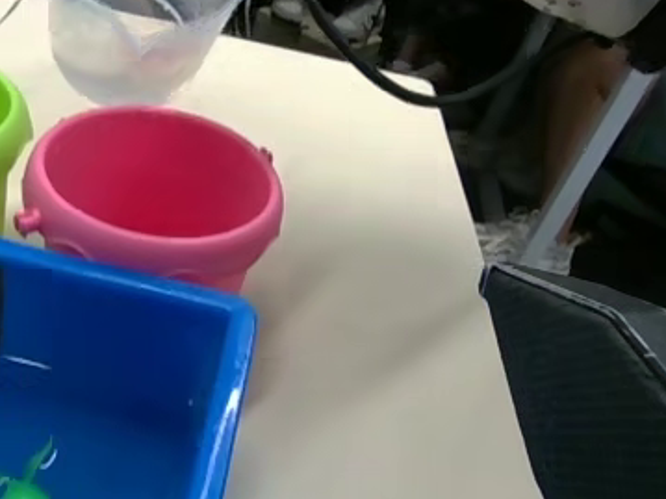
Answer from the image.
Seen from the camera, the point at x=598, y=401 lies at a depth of 7.5 cm.
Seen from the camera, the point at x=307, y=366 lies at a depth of 34.8 cm.
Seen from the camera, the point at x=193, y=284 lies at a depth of 26.3 cm.
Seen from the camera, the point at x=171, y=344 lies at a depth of 25.7 cm.
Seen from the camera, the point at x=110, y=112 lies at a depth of 31.0 cm.
